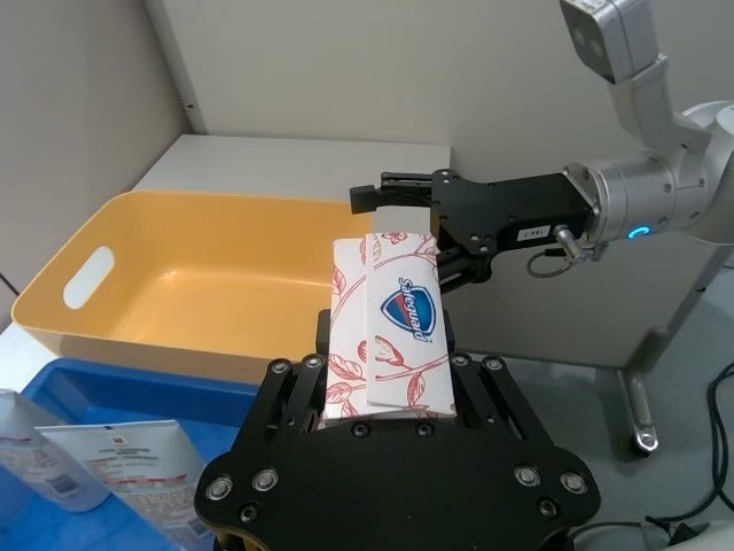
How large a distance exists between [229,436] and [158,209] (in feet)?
0.831

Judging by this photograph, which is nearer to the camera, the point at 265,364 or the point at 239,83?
the point at 265,364

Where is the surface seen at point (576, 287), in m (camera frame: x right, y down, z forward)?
(0.439, 0.024, 0.941)

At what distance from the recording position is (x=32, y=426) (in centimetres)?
27.7

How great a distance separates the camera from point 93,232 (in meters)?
0.447

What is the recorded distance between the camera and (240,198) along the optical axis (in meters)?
0.464

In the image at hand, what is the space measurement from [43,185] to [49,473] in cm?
37.2

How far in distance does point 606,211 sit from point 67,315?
17.82 inches

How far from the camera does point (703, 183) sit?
0.874ft

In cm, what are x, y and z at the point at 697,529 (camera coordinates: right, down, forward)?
(56.5, 43.3, 76.3)

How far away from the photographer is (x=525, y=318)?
1035mm

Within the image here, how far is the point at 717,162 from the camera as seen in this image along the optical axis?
0.861 ft

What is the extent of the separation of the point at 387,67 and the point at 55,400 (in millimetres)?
591

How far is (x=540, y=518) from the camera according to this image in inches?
3.60

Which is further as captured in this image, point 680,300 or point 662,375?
point 662,375

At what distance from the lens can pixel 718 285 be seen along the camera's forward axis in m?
1.427

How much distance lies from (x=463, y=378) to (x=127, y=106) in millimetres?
701

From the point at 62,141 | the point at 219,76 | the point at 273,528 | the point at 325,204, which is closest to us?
the point at 273,528

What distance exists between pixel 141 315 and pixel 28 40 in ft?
1.062

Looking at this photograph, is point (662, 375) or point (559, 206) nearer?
point (559, 206)

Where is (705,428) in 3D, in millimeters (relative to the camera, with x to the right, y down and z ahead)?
(817, 367, 1075)

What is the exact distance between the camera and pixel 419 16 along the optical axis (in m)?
0.617

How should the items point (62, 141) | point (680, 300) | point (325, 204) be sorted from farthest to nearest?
1. point (680, 300)
2. point (62, 141)
3. point (325, 204)
